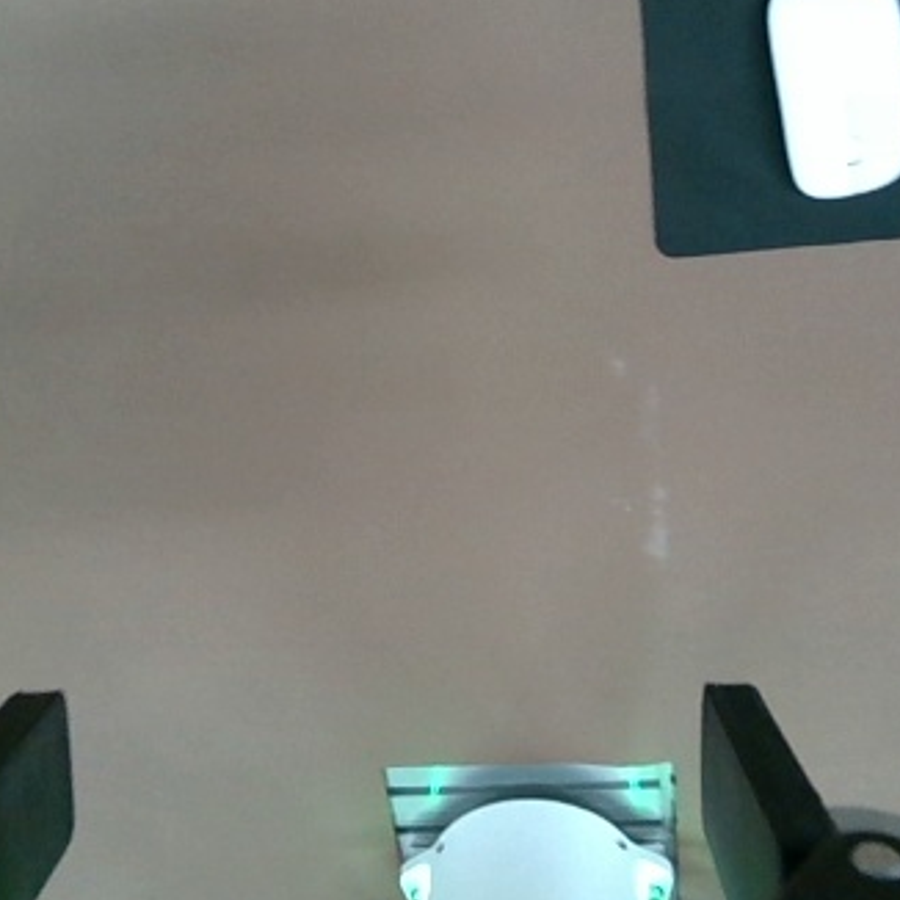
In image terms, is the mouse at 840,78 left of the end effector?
No

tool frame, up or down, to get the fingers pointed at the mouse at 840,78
Go up.

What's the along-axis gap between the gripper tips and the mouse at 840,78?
Roughly 347 millimetres ahead of the tips.

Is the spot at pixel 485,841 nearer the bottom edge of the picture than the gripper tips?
Yes.

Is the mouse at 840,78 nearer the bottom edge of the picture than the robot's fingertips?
No.

